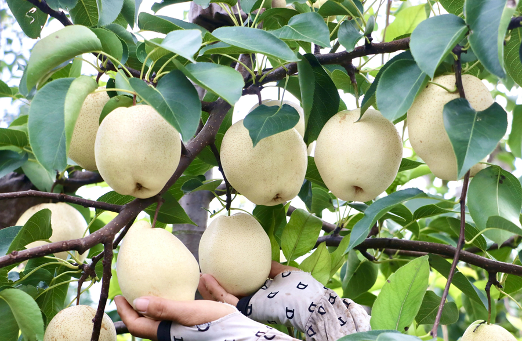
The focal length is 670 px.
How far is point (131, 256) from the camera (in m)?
0.68
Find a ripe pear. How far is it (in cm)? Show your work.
Pixel: (434, 122)
Opposite edges: (430, 169), (454, 75)
Size in pixels = √((454 - 430)² + (169 - 75)²) = 97 px
Actual size ≈ 9.9 cm
Distance = focal length · actual size / size in pixels = 670 · 9.9 / 97 = 68.4 cm
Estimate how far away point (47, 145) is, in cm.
60.8
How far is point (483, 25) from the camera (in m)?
0.59
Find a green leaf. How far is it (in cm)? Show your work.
Pixel: (57, 119)
Opposite edges: (42, 164), (69, 79)
Size in pixels = √((69 - 42)² + (164 - 79)²) = 89 px
Actual size ≈ 8.3 cm
Distance = focal length · actual size / size in pixels = 670 · 8.3 / 89 = 62.5 cm
